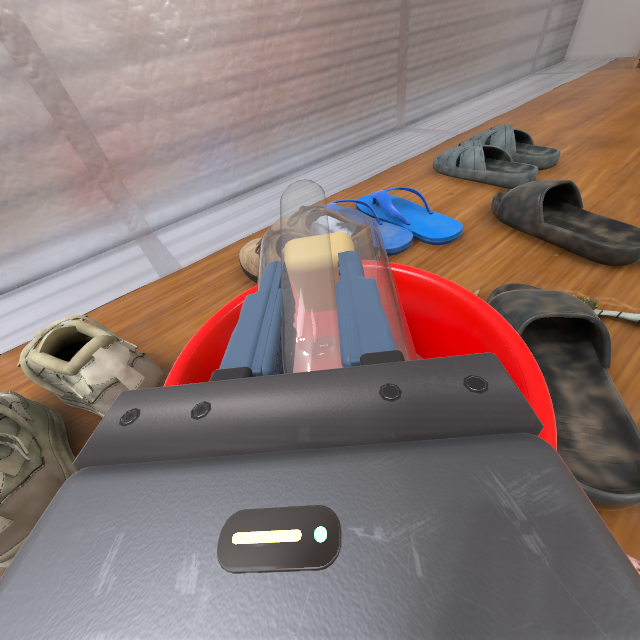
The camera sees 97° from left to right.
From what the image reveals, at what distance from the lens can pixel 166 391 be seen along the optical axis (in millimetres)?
72

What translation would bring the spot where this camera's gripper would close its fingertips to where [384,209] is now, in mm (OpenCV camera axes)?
(133, -202, 419)

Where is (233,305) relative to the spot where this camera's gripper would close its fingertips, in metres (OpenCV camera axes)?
(-0.087, 0.007, 0.138)

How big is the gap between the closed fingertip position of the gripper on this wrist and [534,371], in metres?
0.161

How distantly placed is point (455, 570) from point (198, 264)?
645mm

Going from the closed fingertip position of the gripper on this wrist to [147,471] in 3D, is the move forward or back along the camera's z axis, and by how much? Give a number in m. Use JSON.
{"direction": "back", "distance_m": 0.097}

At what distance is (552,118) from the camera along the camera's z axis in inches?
36.19

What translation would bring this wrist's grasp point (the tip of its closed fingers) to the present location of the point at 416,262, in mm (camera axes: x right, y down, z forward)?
(170, -78, 337)

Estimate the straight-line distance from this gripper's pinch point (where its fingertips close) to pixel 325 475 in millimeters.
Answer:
114

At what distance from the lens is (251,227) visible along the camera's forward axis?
0.681 m

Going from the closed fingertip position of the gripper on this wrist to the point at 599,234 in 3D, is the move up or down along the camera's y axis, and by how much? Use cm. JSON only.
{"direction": "up", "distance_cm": 10.9}

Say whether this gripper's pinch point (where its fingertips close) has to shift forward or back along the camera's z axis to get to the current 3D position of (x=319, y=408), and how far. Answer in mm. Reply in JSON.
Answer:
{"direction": "back", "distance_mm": 91}

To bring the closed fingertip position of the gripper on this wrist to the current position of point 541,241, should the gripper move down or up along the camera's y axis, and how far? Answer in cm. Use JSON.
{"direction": "up", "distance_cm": 11.1}

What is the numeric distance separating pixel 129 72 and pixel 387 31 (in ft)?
2.532

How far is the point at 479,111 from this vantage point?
43.49 inches

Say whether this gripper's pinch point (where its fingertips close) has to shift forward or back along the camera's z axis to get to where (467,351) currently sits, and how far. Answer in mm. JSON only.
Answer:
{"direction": "forward", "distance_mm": 101}

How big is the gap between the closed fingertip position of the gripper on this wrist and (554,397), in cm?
27.3

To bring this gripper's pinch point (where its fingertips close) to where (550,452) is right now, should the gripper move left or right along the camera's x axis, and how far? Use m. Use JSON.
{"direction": "right", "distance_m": 0.041}

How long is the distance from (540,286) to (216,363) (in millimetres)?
446

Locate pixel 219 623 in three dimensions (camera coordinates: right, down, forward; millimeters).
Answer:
(-13, 40, 37)
